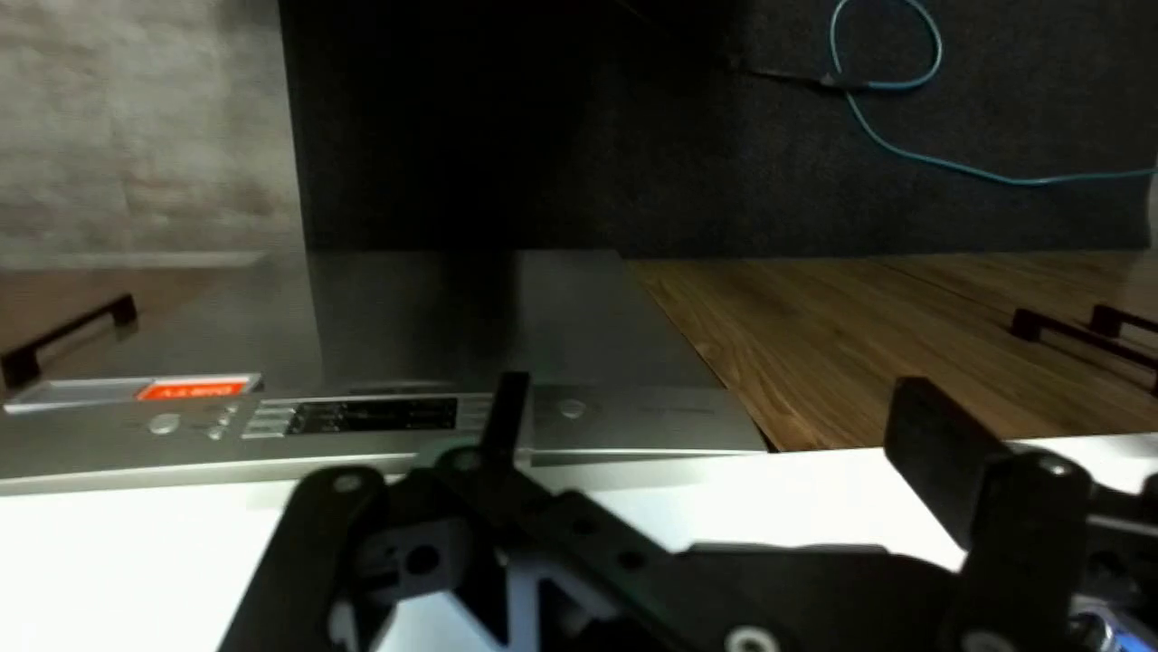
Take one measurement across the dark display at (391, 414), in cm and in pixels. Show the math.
Actual size ≈ 12.0 cm
Edges: (293, 418), (455, 413)
Size in the image = √((455 − 293)² + (418 − 413)²) = 162 px
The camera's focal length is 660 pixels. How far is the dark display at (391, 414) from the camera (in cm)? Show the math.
Distance = focal length × actual size ÷ size in the image = 660 × 12.0 ÷ 162 = 48.9 cm
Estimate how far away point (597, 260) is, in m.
1.022
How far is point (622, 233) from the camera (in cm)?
114.6
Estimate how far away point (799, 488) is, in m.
0.450
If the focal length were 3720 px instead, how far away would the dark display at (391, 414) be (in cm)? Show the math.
Distance = focal length × actual size ÷ size in the image = 3720 × 12.0 ÷ 162 = 275.6 cm
